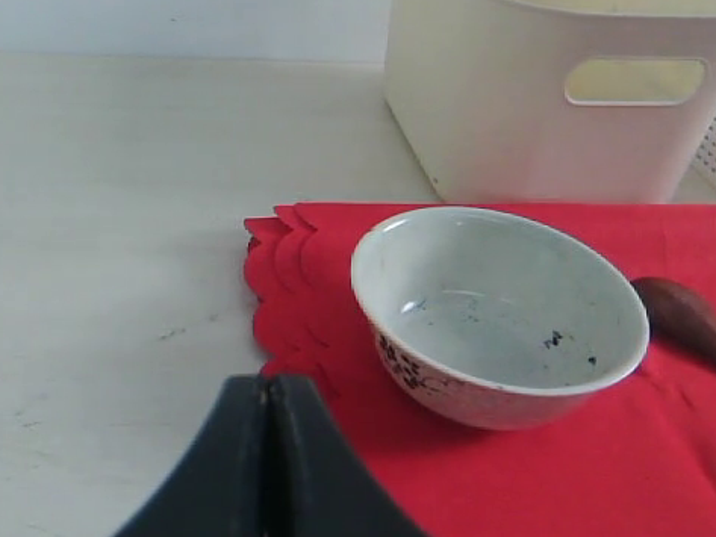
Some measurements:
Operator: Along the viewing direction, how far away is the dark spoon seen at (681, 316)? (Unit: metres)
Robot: ~0.359 metres
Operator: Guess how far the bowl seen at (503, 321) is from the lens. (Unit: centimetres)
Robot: ~35.4 centimetres
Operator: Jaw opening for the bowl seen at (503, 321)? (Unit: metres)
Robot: ~0.109 metres
